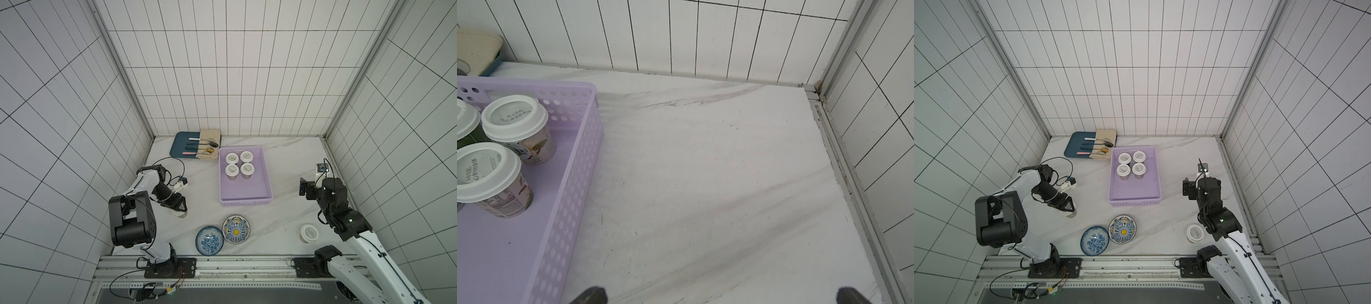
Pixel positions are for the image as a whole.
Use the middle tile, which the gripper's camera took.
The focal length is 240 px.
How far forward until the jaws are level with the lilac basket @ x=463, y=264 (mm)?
134 millimetres
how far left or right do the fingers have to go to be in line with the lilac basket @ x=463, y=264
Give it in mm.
left by 302 millimetres
